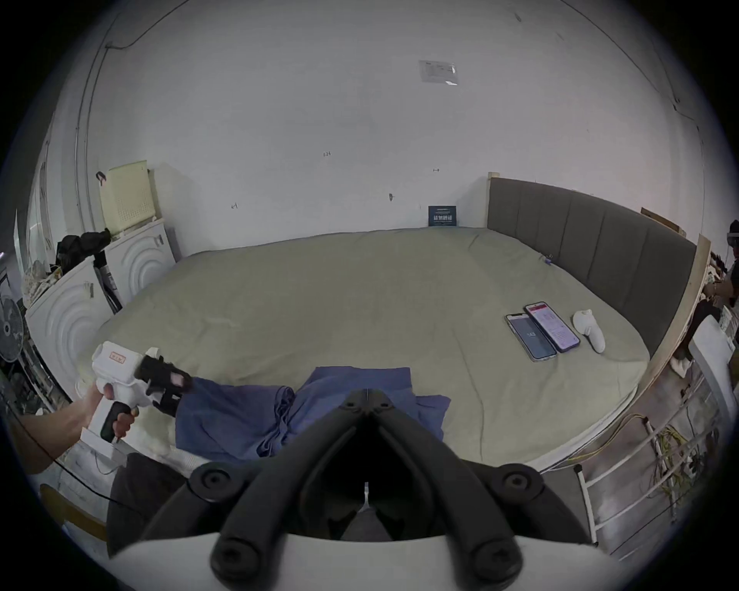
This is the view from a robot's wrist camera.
which of pixel (431,393) and pixel (228,136) does the camera see from farther away Answer: Pixel (228,136).
which of pixel (365,212) and pixel (343,265) does the camera see from farther away Answer: Pixel (365,212).
which of pixel (228,164) and pixel (443,426) does the camera see from farther away Answer: Pixel (228,164).
